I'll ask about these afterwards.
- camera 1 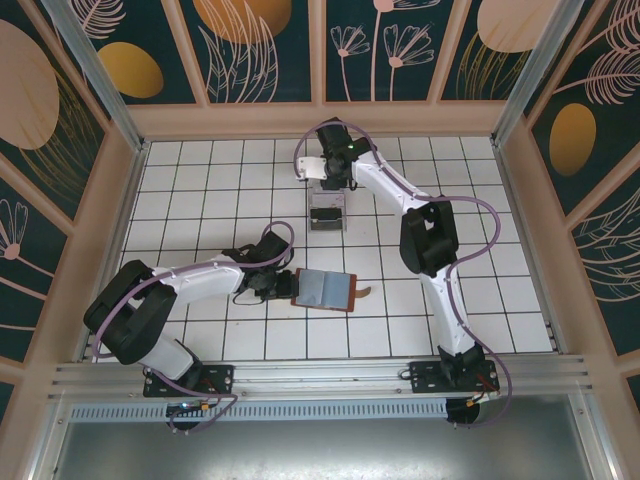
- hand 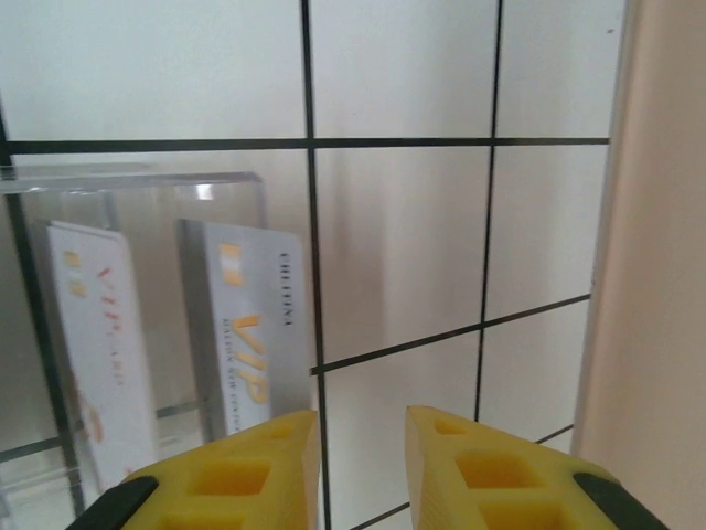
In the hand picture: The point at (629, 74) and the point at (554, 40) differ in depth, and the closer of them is the point at (554, 40).
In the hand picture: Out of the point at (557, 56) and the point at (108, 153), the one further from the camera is the point at (557, 56).
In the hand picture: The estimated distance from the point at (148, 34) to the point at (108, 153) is 4.1cm.
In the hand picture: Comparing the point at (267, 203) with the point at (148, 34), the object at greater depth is the point at (267, 203).
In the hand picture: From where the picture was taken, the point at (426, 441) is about 7.3cm away.
